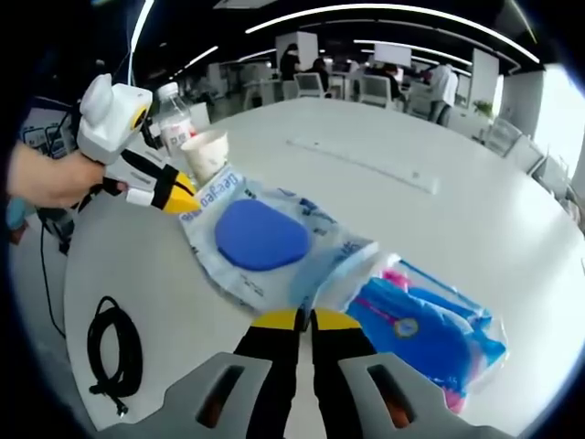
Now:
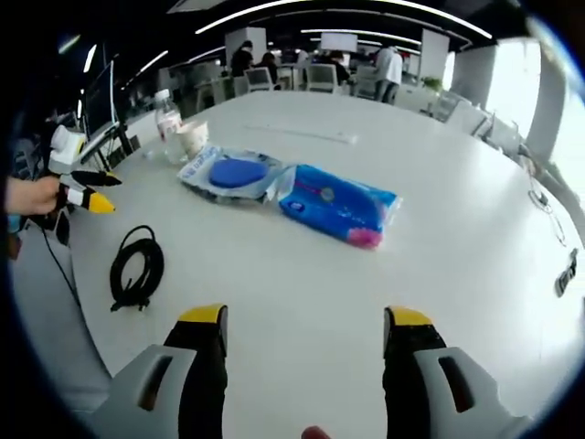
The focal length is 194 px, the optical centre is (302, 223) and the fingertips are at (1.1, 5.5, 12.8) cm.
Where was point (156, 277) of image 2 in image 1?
[136, 378]
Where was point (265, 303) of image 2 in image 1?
out of view
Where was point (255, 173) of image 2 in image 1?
[290, 247]
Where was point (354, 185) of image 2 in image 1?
[450, 319]
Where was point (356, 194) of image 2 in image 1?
[450, 334]
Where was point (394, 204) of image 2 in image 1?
[499, 360]
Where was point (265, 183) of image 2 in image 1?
[305, 279]
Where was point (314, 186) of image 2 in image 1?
[389, 311]
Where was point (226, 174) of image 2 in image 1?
[240, 239]
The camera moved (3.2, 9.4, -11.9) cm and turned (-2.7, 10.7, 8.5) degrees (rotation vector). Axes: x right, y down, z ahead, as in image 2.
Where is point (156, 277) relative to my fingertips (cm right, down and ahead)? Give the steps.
In image 1: (136, 378)
Lens distortion: too large to triangulate
Depth by eye ~ 16.9 cm
Right of the camera ~ -16.8 cm
Down from the camera ~ 6.2 cm
From the fingertips = (right, down, depth) - fingertips = (-16.8, 6.2, 16.9) - (1.1, 5.5, 12.8) = (-17.9, 0.7, 4.1) cm
If I closed now, would that point be between the fingertips? no
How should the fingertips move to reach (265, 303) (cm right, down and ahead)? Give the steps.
In image 1: out of view, so can't triangulate
Depth by eye ~ 16.6 cm
Right of the camera ~ -3.5 cm
Down from the camera ~ 7.4 cm
From the fingertips = (right, down, depth) - fingertips = (-3.5, 7.4, 16.6) - (1.1, 5.5, 12.8) = (-4.6, 1.9, 3.8) cm
If I closed now, would that point be between the fingertips? no
